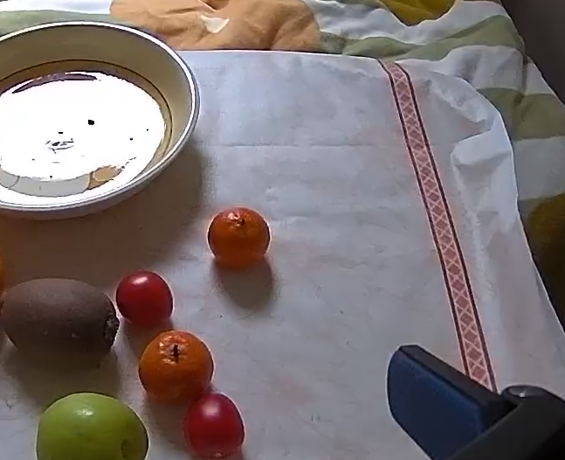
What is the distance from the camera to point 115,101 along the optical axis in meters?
0.469

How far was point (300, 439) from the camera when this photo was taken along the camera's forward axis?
13.21 inches

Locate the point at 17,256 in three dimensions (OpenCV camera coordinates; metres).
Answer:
(-0.164, 0.018, 0.382)

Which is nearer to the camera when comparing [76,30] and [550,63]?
[76,30]

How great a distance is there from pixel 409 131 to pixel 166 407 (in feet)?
0.917

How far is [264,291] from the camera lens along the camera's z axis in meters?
0.391

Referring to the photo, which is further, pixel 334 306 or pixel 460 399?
pixel 334 306

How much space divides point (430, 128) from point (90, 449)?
0.347 metres

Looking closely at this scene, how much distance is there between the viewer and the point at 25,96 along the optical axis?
462 mm

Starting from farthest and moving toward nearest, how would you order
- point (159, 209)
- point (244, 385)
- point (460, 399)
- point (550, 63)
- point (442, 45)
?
point (550, 63), point (442, 45), point (159, 209), point (244, 385), point (460, 399)

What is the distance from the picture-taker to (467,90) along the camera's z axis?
1.700ft

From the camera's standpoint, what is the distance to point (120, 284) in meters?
0.360

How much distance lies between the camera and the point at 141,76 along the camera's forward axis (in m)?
0.486

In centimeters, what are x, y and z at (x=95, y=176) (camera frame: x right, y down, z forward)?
(-12.4, -3.6, 42.3)

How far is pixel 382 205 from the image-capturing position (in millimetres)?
444

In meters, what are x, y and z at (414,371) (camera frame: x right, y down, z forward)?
(0.027, 0.028, 0.126)

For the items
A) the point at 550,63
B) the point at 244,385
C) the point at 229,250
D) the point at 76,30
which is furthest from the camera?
the point at 550,63

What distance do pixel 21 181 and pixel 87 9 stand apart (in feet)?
1.609

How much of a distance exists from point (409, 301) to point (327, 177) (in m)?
0.110

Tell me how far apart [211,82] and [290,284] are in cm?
19.5

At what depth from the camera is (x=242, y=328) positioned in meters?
0.373

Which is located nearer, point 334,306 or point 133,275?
point 133,275

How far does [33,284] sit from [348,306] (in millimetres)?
185
